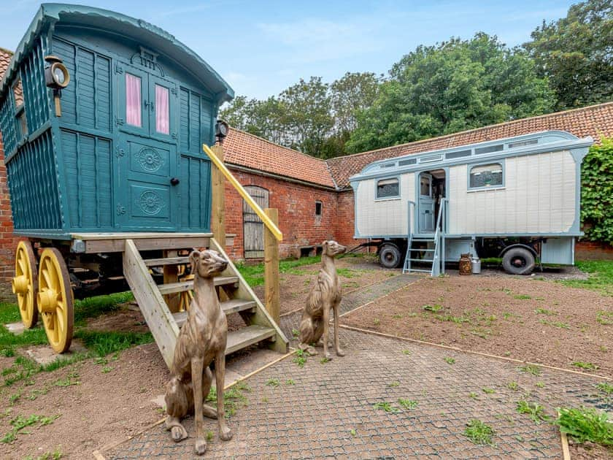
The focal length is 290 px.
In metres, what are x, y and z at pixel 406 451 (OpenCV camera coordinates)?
(0.55, 1.23, 1.64)

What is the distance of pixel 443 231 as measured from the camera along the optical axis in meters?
8.20

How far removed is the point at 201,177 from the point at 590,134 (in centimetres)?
1180

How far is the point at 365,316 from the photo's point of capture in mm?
4203

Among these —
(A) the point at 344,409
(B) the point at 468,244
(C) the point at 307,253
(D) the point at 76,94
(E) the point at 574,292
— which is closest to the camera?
(A) the point at 344,409

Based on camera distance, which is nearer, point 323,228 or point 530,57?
point 323,228

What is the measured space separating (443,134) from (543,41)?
1123 centimetres

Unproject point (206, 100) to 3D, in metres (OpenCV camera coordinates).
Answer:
(-1.49, -1.92, 4.38)

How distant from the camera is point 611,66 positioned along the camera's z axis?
1686 cm

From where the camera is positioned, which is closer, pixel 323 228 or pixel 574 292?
pixel 574 292

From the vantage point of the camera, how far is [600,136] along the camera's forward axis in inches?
343

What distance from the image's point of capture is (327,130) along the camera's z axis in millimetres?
24109

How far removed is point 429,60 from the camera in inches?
641

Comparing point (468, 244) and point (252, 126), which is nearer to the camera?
point (468, 244)

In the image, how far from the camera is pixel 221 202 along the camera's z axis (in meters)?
3.97

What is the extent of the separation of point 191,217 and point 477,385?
3.86 m

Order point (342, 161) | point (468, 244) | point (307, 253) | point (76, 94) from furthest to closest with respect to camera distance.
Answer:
1. point (342, 161)
2. point (307, 253)
3. point (468, 244)
4. point (76, 94)

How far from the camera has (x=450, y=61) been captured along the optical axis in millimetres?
15586

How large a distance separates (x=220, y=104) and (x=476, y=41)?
2005 centimetres

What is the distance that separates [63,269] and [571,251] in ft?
31.5

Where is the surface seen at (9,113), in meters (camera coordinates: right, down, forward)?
(-4.10, -1.60, 4.07)

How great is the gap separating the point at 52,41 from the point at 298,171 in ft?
32.4

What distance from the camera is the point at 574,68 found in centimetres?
1775
